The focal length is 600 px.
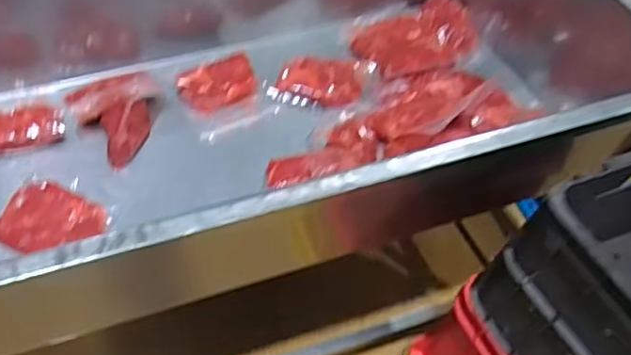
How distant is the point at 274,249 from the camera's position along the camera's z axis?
140.9 centimetres

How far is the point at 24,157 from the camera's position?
88.9cm

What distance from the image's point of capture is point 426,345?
1097 mm

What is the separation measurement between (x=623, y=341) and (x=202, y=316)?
2.953ft

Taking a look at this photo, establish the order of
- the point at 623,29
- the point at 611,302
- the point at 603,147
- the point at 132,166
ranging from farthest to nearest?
1. the point at 623,29
2. the point at 603,147
3. the point at 132,166
4. the point at 611,302

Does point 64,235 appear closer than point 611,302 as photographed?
No

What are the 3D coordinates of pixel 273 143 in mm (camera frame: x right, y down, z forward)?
(-77, -56, 1005)

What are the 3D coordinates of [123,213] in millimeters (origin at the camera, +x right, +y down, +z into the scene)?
(-292, 54, 872)

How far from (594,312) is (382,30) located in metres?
0.633

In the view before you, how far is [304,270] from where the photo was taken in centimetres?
142.3

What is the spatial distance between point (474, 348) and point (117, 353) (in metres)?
0.781

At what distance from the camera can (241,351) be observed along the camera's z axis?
4.568 ft

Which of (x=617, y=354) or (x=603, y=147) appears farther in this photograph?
(x=603, y=147)

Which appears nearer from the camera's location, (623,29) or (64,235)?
(64,235)

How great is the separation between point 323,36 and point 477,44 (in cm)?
29.6

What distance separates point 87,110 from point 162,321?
615 millimetres

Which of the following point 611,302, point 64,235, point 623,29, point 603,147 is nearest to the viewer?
point 611,302

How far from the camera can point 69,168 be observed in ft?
2.942

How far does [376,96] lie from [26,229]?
0.609 metres

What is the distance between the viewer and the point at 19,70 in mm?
988

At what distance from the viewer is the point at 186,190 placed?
0.927 meters

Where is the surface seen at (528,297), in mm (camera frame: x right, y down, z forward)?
(252, 148, 812)

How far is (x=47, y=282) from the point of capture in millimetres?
1260
